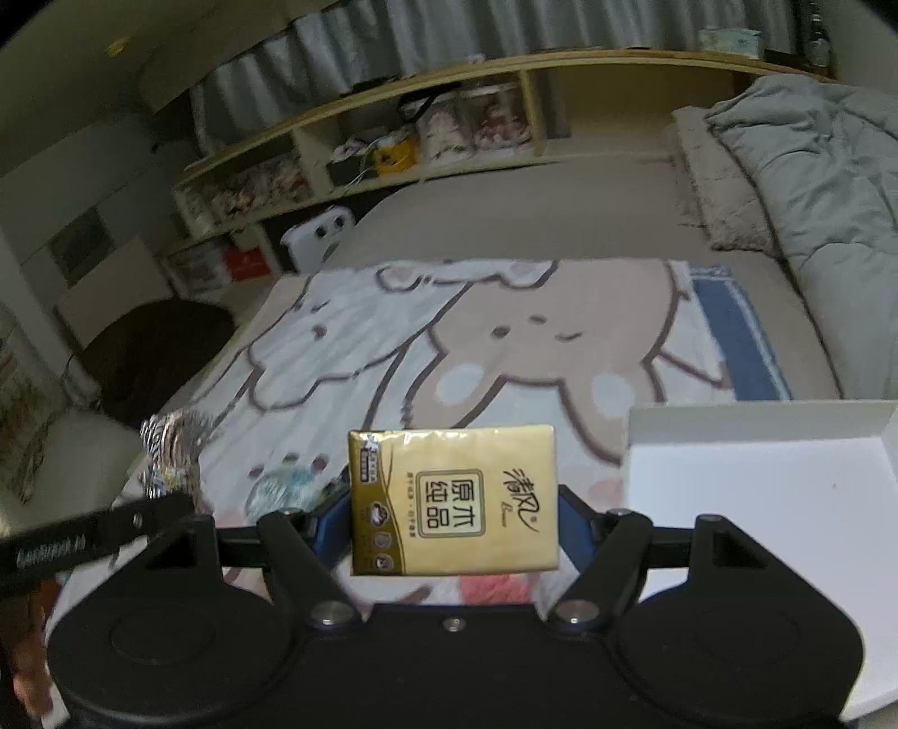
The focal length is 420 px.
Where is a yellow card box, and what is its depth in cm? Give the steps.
Position in the image: (441, 502)
Edges: (351, 504), (557, 498)
Apparent size = √((557 − 351)² + (504 − 498)²) = 206 px
Physical size ≈ 6.1 cm
Depth = focal length × physical size / apparent size = 420 × 6.1 / 206 = 12.4 cm
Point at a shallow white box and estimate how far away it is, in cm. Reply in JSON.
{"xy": [802, 476], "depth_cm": 27.4}
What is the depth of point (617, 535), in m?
0.081
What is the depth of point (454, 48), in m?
0.994
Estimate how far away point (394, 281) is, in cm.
65.7
